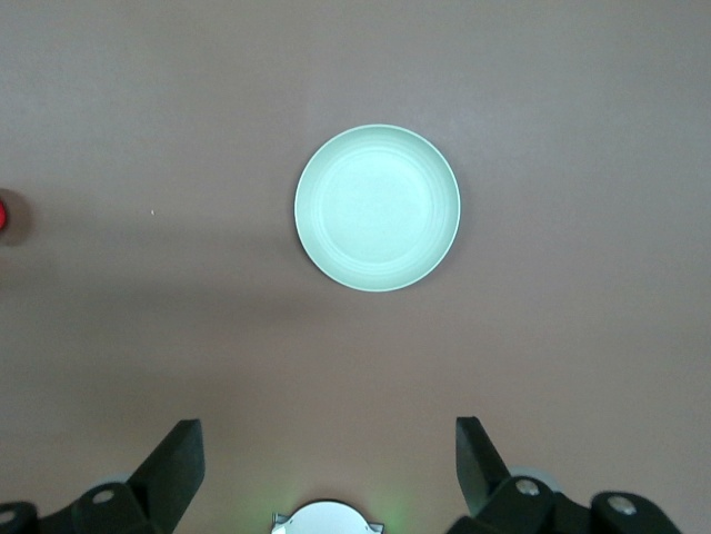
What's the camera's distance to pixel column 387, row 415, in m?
Approximately 0.670 metres.
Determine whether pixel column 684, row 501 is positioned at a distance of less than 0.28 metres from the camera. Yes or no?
No.
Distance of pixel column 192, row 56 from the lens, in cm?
Approximately 56.4 centimetres.
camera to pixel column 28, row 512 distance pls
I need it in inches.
Approximately 3.8 inches.
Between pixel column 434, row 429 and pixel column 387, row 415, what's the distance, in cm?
Approximately 8.0 centimetres.
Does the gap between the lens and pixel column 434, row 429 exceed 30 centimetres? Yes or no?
Yes.
